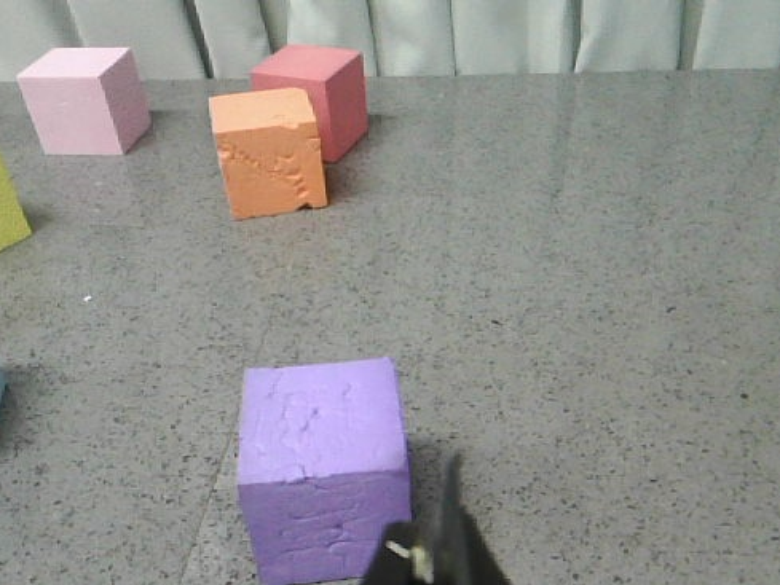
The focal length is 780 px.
Q: width of the purple cube at (323, 474), in cm? Answer in JSON.
A: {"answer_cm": 5.7}
Q: how long the purple cube at (323, 474) is, in cm? Answer in JSON.
A: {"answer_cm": 8.2}
Q: From this vantage point, how far off is the purple cube at (323, 474), in cm? Answer in JSON.
A: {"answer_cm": 26.5}
